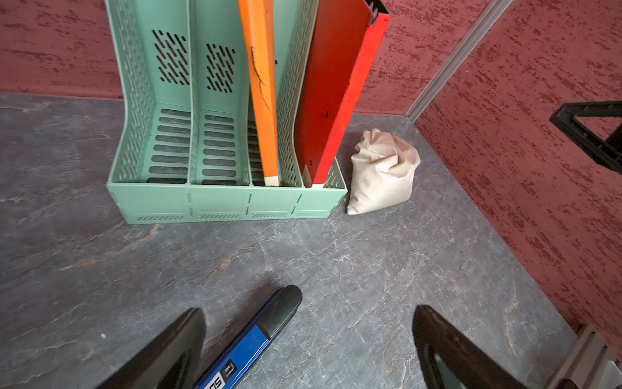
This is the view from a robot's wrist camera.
### How much farther from the camera is pixel (x=184, y=34) than pixel (x=314, y=56) (centimeters)?
5.4

### How much farther from the camera is pixel (x=505, y=185) than the bag near (x=381, y=171) (centimeters)?
22.2

### How much farther from the camera is pixel (x=453, y=154) than pixel (x=310, y=17) (centimeters)?
44.1

### How much farther from the camera is pixel (x=374, y=81) than pixel (x=86, y=168) (centimeters)?
33.6

### Straight-line distance, the bag near (x=381, y=171) to pixel (x=505, y=185) (centimeters)?
49.4

### Tell me the distance between pixel (x=314, y=56) and pixel (x=453, y=154). I need it in centimeters.
67.2

